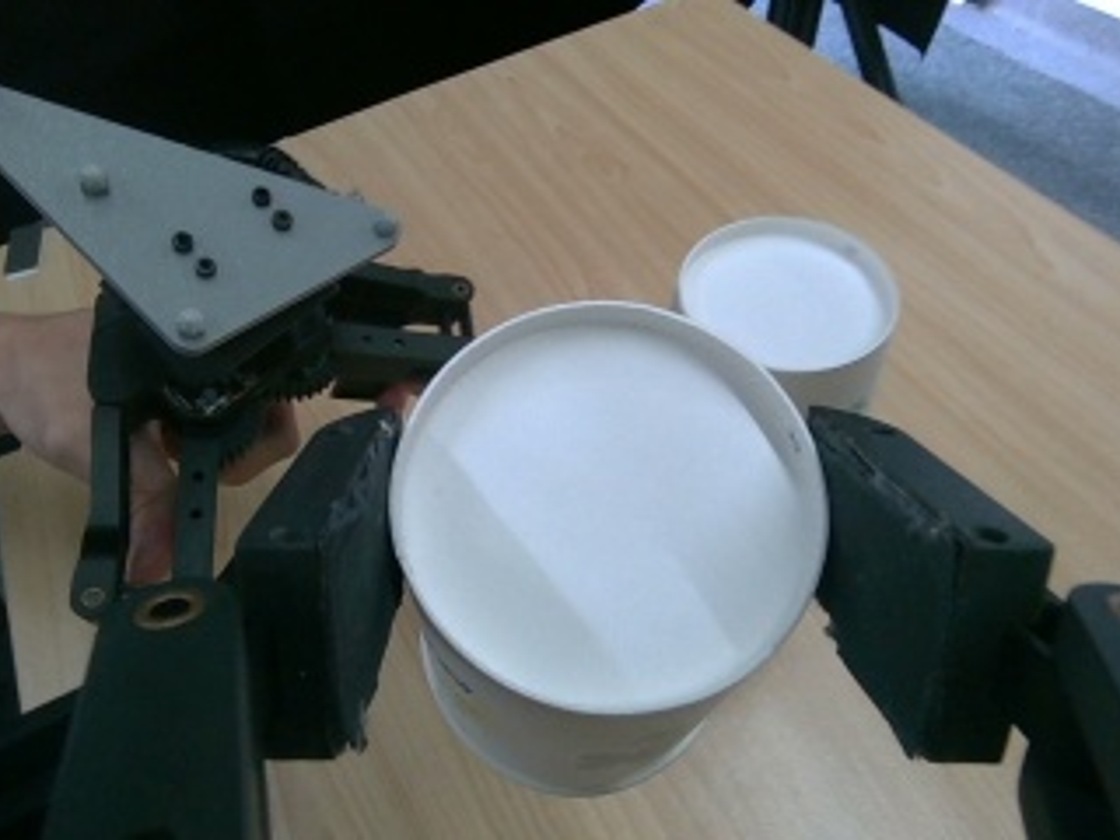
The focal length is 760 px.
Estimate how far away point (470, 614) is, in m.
0.080
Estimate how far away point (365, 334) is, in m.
0.231
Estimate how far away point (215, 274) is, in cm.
16.6
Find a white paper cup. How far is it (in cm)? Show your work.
Location: (610, 481)
Edge pixels: (431, 386), (744, 677)
Size in pixels = √((744 - 431)² + (677 - 386)²) = 427 px
Real size ≈ 4.8 cm
Depth = focal length × real size / size in pixels = 760 × 4.8 / 427 = 8.5 cm
